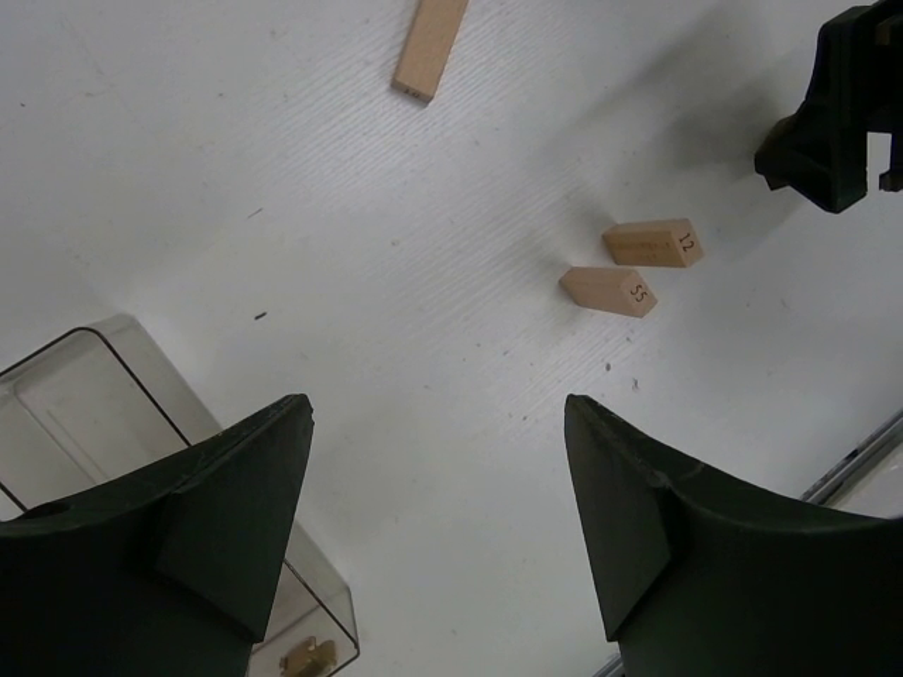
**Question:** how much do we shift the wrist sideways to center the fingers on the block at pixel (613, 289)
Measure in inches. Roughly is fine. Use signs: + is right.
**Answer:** +4

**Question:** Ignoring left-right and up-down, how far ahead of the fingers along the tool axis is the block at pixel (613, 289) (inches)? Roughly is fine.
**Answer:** 5

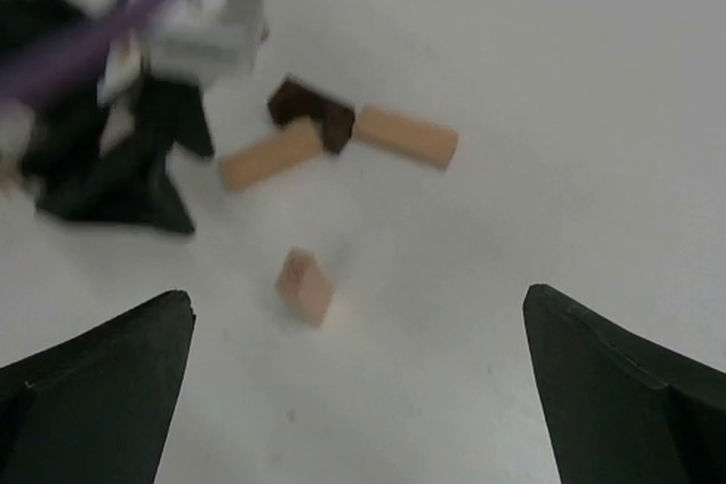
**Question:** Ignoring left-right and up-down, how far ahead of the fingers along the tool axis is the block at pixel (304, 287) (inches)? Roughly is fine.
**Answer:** 4

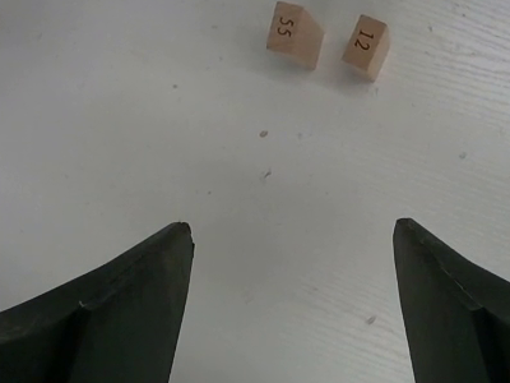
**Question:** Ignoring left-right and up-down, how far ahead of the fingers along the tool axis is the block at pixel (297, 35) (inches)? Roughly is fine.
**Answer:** 5

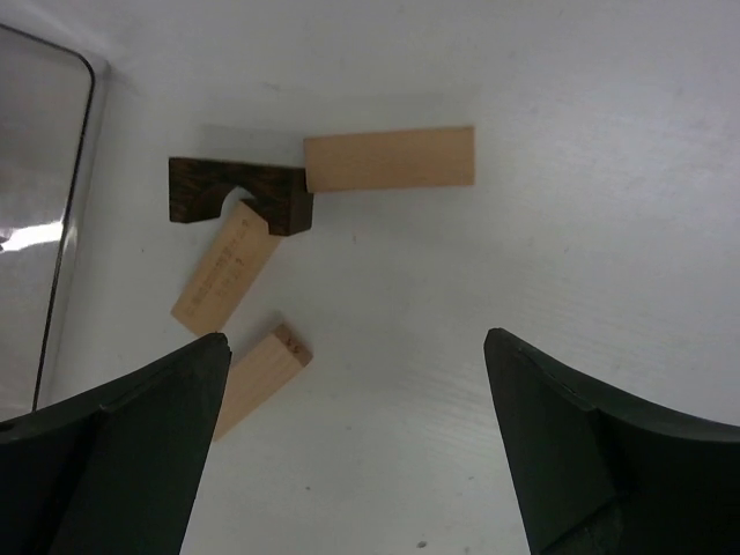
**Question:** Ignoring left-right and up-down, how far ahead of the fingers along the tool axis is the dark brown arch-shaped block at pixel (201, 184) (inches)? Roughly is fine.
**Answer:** 3

